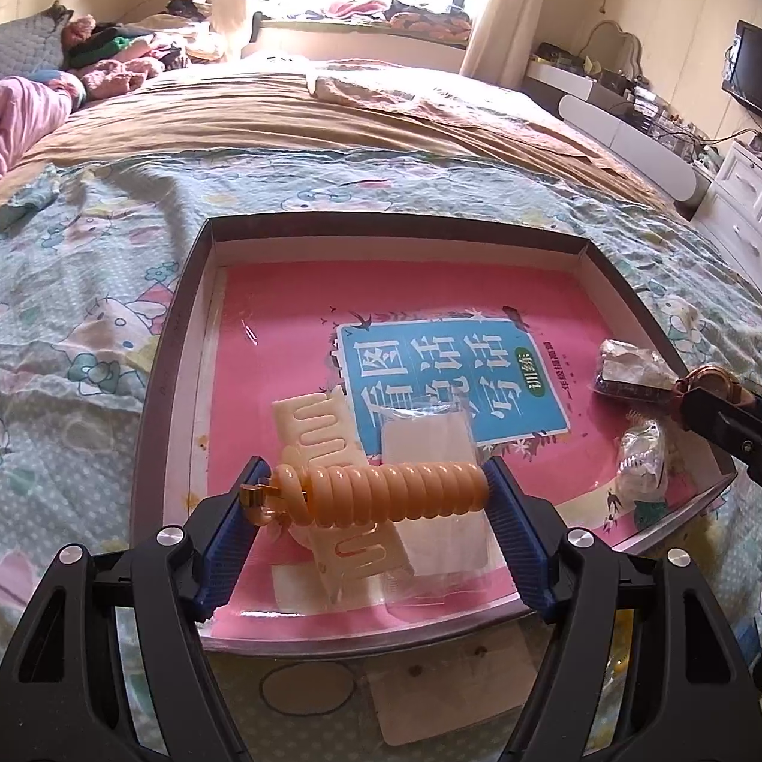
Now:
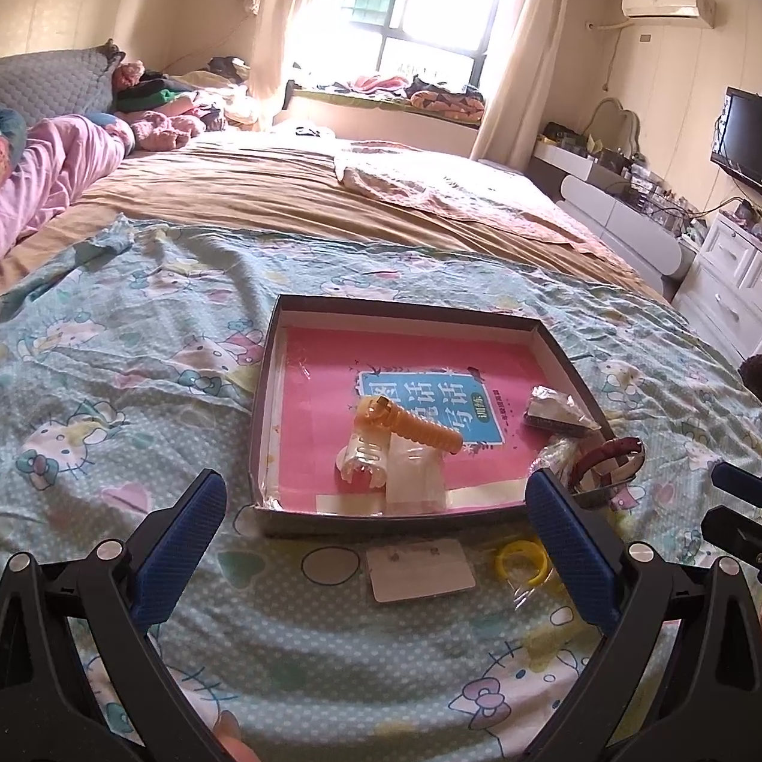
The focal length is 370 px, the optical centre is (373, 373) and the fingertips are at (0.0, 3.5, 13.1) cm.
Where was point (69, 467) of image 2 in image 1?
out of view
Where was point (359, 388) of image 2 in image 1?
[338, 355]
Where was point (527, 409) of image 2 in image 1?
[599, 370]
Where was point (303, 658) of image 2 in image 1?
out of view
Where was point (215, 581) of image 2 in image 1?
[133, 722]
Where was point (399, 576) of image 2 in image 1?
[423, 700]
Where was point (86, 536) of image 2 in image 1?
out of view
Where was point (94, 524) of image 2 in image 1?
out of view
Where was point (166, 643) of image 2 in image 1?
out of view
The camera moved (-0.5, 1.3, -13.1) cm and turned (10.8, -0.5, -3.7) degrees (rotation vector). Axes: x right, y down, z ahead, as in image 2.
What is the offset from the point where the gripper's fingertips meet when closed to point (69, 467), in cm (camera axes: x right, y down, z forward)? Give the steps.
Same point in image 1: out of view, so can't triangulate
Depth ≈ 19.6 cm
Right of the camera ≈ -22.2 cm
Down from the camera ≈ 6.9 cm
Offset = (right, down, depth) − fingertips = (-22.2, 6.9, 19.6) − (0.0, 3.5, 13.1) = (-22.2, 3.4, 6.5) cm
Between the fingers? no
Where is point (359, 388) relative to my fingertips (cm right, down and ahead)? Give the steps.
Same point in image 1: (338, 355)
Lens distortion: small
Without the rotation = (338, 355) rotated by (-10.8, 0.5, 3.7) degrees = (340, 423)
Shift in y = 423 − 388 = 35 px
Pixels from centre = 423 − 373 = 50 px
Depth = (focal length × move down − pixels from centre × move ahead) / shift = (370 × 1.3 − 50 × (-13.1)) / 35 = (481 − (-655)) / 35 = 1136 / 35 = 32.5 cm
Right of the camera = (x − centre x) × depth / focal length = (359 − 373) × 32.5 / 370 = -1.2 cm
Down from the camera = (y − centre y) × depth / focal length = (388 − 373) × 32.5 / 370 = 1.3 cm
Offset = (right, down, depth) − fingertips = (-1.2, 1.3, 32.5) − (0.0, 3.5, 13.1) = (-1.2, -2.2, 19.4) cm
Between the fingers? no
